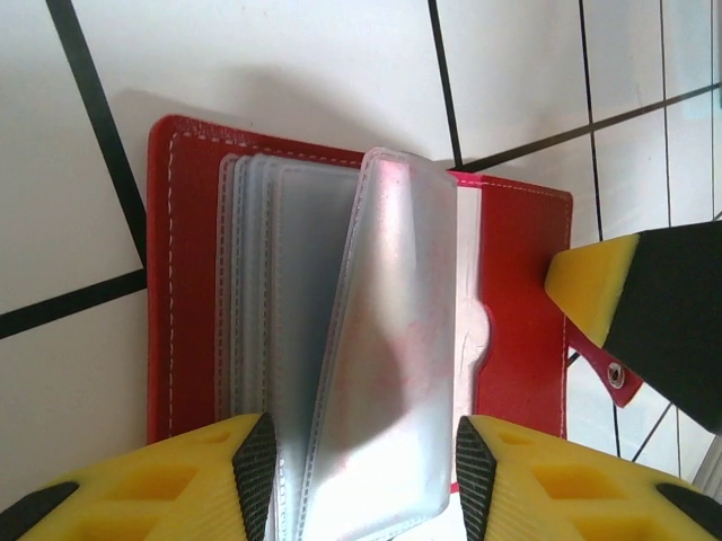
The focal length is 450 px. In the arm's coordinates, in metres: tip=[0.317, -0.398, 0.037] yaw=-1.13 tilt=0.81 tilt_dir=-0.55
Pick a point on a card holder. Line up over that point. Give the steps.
Card holder: at (181, 282)
Where the gripper would land: (333, 420)
Offset right in the picture ≈ -0.030 m
Offset up in the picture ≈ 0.033 m
Picture right, in the arm's axes = (cos(yaw), sin(yaw)) = (cos(-1.13), sin(-1.13)) = (0.427, -0.904)
Picture up, in the arm's axes = (-sin(yaw), cos(yaw)) = (0.904, 0.427)
Move = offset right × picture right + offset up × picture up = -0.030 × (0.427, -0.904) + 0.033 × (0.904, 0.427) = (0.017, 0.041) m
Goal = tip + move = (0.317, -0.398) + (0.017, 0.041) = (0.334, -0.357) m
Length of the move = √(0.017² + 0.041²) = 0.044 m
Lined up before moving (within 0.02 m)? 0.044 ≥ 0.02, so no
